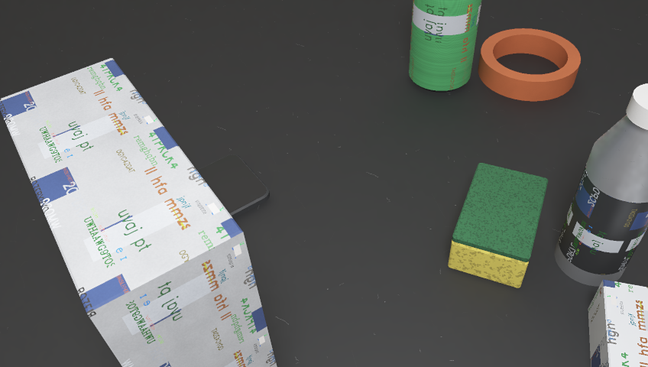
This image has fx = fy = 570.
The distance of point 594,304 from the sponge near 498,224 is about 84 millimeters.
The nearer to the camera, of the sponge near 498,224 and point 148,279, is point 148,279.
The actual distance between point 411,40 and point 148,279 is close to 453 millimeters.
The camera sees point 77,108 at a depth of 277 millimeters.
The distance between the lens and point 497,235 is 419 millimeters.
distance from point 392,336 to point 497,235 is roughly 107 millimeters
